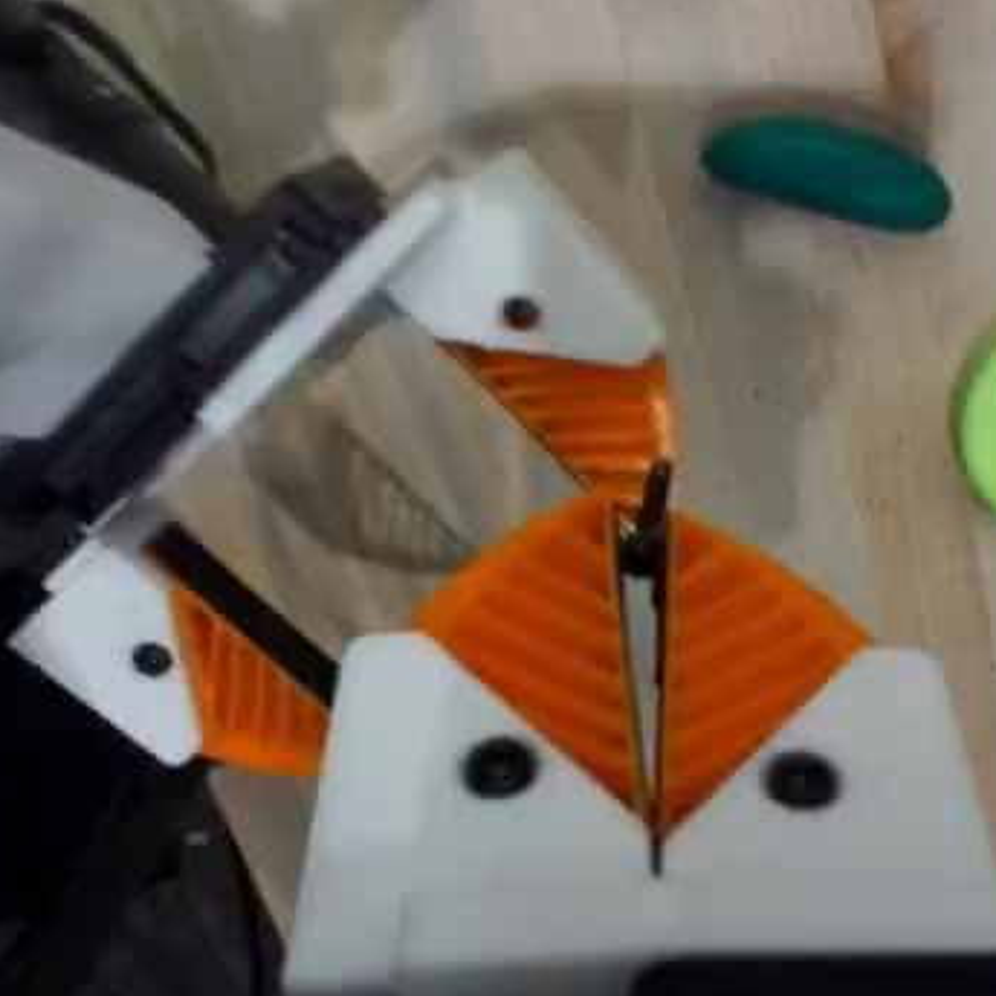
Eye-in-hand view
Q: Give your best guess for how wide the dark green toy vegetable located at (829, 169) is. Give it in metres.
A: 0.031 metres
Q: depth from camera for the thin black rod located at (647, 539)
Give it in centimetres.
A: 18.2 centimetres
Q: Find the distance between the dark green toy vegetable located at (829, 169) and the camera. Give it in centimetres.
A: 36.7 centimetres
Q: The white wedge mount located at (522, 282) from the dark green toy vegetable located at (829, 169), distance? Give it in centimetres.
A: 17.8 centimetres
